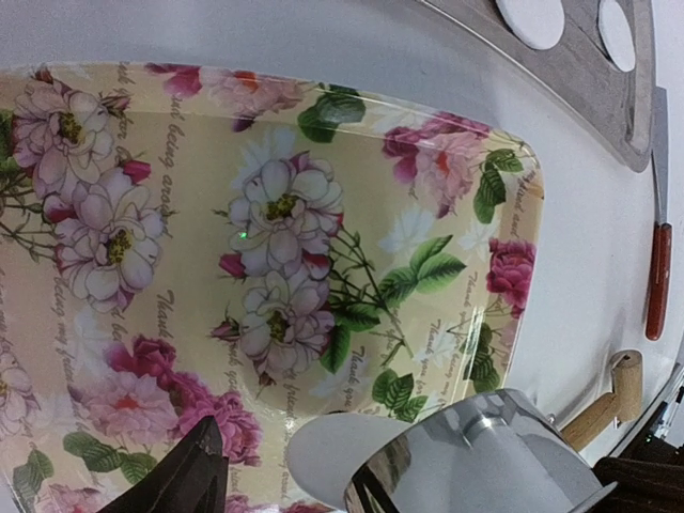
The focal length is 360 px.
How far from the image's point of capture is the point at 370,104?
101mm

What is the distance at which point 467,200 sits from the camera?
13.8 cm

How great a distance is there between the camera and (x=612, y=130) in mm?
165

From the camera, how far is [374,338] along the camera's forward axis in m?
0.132

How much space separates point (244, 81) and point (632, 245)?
11.56 inches

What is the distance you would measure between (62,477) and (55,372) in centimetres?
5.1

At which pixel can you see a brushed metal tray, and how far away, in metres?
(577,75), 0.157 metres

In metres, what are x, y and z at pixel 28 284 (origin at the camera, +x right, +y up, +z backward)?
(-0.093, -0.010, -0.084)

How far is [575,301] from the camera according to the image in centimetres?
19.4

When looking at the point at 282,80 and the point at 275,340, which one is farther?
the point at 275,340

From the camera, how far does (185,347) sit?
4.18 inches

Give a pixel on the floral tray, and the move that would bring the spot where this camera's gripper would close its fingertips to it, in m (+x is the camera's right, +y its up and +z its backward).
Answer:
[321, 214], offset (-0.004, 0.063, -0.022)

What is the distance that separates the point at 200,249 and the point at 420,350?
9.4cm

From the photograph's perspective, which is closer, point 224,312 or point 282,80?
point 282,80

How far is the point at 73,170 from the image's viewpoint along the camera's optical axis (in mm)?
84

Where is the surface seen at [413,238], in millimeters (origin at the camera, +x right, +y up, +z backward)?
(29, 4, -131)

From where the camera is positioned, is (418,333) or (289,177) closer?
(289,177)

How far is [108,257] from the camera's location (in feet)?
0.304

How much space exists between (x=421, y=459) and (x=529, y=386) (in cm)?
16.8
